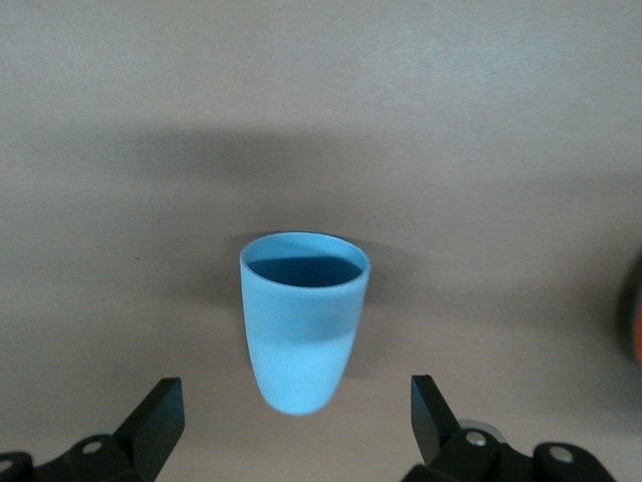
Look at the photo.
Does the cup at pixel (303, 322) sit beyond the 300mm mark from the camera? No
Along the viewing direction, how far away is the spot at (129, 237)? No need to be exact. 278mm, roughly.
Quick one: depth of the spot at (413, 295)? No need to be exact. The depth is 276mm.
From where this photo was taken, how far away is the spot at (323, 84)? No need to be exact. Close to 234mm.
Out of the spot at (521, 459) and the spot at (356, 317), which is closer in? The spot at (521, 459) is nearer.
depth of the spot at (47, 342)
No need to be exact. That's 316mm.
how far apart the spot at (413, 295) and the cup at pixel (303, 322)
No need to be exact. 93mm or so.
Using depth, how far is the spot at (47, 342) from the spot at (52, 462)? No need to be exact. Best guess: 261mm.
